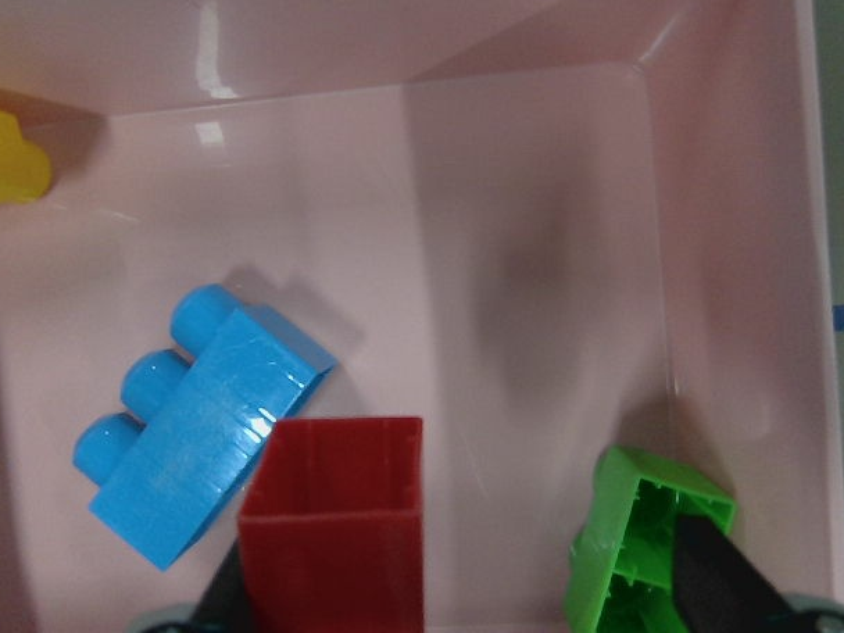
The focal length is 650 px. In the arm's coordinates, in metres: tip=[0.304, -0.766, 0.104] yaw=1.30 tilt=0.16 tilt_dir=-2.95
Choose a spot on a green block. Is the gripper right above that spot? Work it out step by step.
Green block: pixel (621, 555)
Where the gripper would land: (473, 451)
Gap right in the image ~ 0.047 m
Gap up in the image ~ -0.023 m
Image right, in the arm's axes = (cos(yaw), sin(yaw)) = (cos(1.30), sin(1.30)) = (0.267, 0.964)
Image up, in the arm's axes = (-sin(yaw), cos(yaw)) = (-0.964, 0.267)
Move = gap right * image right + gap up * image up = 0.047 * (0.267, 0.964) + (-0.023) * (-0.964, 0.267) = (0.035, 0.039) m
New position = tip + move = (0.304, -0.766) + (0.035, 0.039) = (0.339, -0.727) m
Distance to move = sqrt(0.035**2 + 0.039**2) = 0.052 m
Lined up (within 0.02 m)? 0.052 >= 0.02, so no
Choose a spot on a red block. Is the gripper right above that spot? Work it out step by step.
Red block: pixel (328, 562)
Where the gripper would land: (473, 451)
Gap right in the image ~ -0.025 m
Gap up in the image ~ 0.009 m, ignoring height (the point only appears below the landing spot because of the viewpoint)
Image right, in the arm's axes = (cos(yaw), sin(yaw)) = (cos(1.30), sin(1.30)) = (0.267, 0.964)
Image up, in the arm's axes = (-sin(yaw), cos(yaw)) = (-0.964, 0.267)
Move = gap right * image right + gap up * image up = -0.025 * (0.267, 0.964) + 0.009 * (-0.964, 0.267) = (-0.015, -0.022) m
New position = tip + move = (0.304, -0.766) + (-0.015, -0.022) = (0.289, -0.788) m
Distance to move = sqrt((-0.015)**2 + (-0.022)**2) = 0.027 m
Lined up (within 0.02 m)? 0.027 >= 0.02, so no
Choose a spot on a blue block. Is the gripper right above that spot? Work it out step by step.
Blue block: pixel (167, 462)
Where the gripper would land: (473, 451)
Gap right in the image ~ -0.110 m
Gap up in the image ~ 0.004 m
Image right, in the arm's axes = (cos(yaw), sin(yaw)) = (cos(1.30), sin(1.30)) = (0.267, 0.964)
Image up, in the arm's axes = (-sin(yaw), cos(yaw)) = (-0.964, 0.267)
Move = gap right * image right + gap up * image up = -0.110 * (0.267, 0.964) + 0.004 * (-0.964, 0.267) = (-0.033, -0.105) m
New position = tip + move = (0.304, -0.766) + (-0.033, -0.105) = (0.271, -0.871) m
Distance to move = sqrt((-0.033)**2 + (-0.105)**2) = 0.110 m
Lined up (within 0.02 m)? 0.110 >= 0.02, so no
